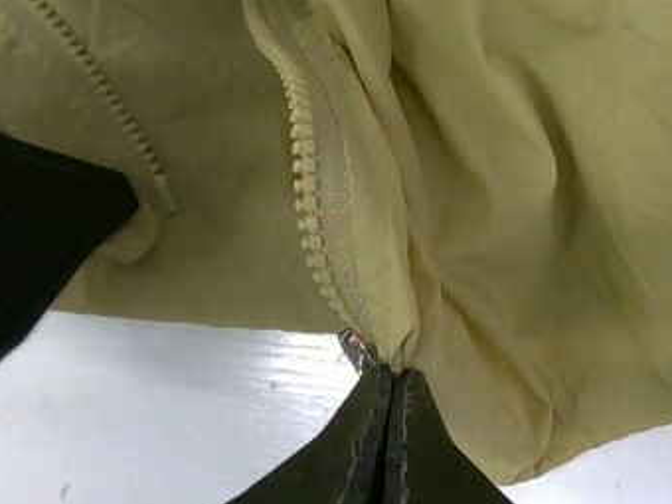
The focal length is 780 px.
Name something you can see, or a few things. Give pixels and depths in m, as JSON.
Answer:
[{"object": "jacket", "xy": [665, 121], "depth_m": 0.175}]

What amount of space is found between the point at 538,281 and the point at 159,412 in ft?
0.46

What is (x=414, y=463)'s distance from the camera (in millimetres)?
95

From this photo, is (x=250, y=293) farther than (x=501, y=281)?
Yes

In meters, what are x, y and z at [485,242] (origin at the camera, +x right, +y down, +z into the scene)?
(0.037, -0.002, 0.192)

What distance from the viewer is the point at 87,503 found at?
0.29 metres

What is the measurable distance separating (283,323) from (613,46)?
0.401 ft

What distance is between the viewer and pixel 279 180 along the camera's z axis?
225 mm

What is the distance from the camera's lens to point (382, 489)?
9.2 centimetres

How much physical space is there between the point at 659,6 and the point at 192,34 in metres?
0.12

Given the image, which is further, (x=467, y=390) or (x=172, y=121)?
(x=172, y=121)

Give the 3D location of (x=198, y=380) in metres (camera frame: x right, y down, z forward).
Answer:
(-0.045, 0.043, 0.261)

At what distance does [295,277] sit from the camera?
0.23 m

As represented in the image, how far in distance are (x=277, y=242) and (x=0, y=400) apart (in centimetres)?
13.7

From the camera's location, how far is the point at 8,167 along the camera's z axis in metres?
0.20

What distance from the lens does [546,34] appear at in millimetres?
183

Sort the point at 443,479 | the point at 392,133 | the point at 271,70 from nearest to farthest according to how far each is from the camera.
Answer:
the point at 443,479
the point at 392,133
the point at 271,70

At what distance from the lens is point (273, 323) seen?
0.789ft
